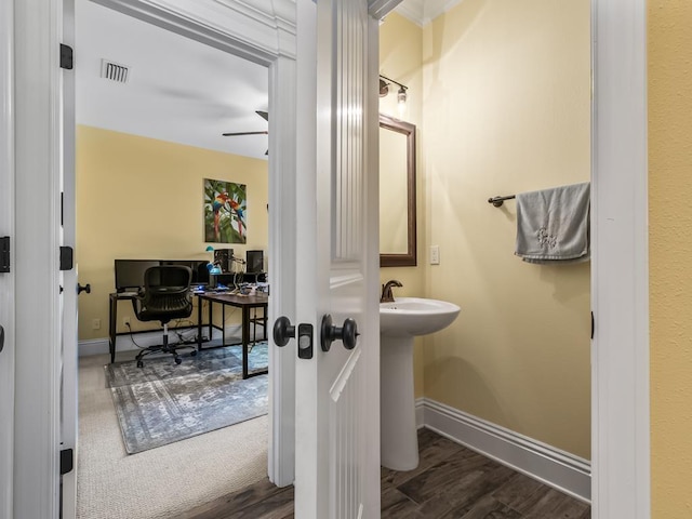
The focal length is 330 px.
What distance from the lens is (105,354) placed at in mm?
3842

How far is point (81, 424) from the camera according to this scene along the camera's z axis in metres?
2.21

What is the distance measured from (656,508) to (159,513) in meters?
1.72

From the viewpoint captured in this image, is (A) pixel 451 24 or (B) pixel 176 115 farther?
(B) pixel 176 115

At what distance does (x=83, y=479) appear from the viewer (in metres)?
1.64

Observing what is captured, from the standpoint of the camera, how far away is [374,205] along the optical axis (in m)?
1.29

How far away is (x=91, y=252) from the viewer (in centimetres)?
379

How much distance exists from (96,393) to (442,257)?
9.68 feet

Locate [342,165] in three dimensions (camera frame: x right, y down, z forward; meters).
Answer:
(-0.01, -0.23, 0.81)

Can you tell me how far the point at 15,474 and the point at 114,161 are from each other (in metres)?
3.81

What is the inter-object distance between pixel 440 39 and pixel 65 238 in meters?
2.23

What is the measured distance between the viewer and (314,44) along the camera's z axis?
62 centimetres

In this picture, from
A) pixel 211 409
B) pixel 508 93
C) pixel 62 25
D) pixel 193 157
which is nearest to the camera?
pixel 62 25

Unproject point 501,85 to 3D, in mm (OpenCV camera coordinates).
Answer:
(831, -930, 1784)

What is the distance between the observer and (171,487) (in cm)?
160

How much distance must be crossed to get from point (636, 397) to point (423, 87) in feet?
6.88

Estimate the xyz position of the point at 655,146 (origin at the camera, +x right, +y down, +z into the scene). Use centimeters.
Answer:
(51, -19, 55)

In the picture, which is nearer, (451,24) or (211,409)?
(451,24)

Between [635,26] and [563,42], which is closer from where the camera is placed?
[635,26]

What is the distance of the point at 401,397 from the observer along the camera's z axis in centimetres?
171

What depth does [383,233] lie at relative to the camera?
1.99 m

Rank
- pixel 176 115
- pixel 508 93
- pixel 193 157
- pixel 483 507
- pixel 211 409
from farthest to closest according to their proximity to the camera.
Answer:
pixel 193 157
pixel 176 115
pixel 211 409
pixel 508 93
pixel 483 507

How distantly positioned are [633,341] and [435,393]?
1.68m
